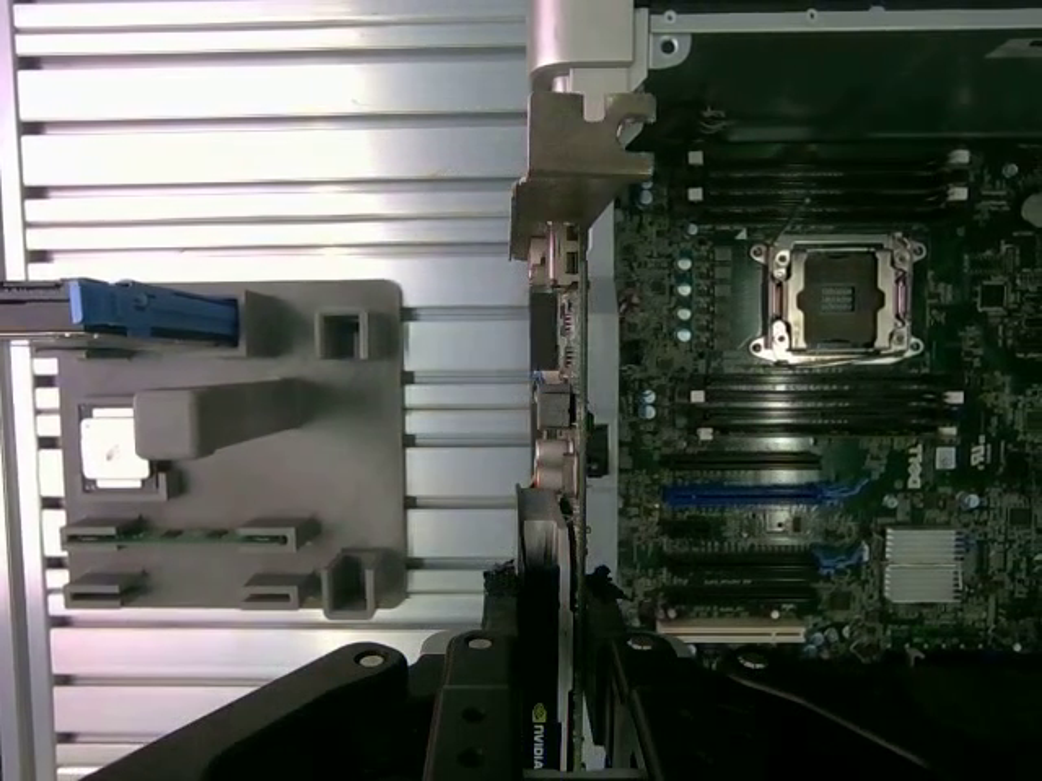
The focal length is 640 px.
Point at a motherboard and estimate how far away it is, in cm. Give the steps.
Position in the image: (831, 308)
Endpoints: (828, 147), (828, 658)
Span in pixels = 658 - 147 = 511 px
True span ≈ 30.3 cm
Distance from the camera = focal length × true span / span in pixels = 640 × 30.3 / 511 = 37.9 cm
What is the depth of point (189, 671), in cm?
42.1
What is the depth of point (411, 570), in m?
0.414
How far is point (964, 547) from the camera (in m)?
0.381
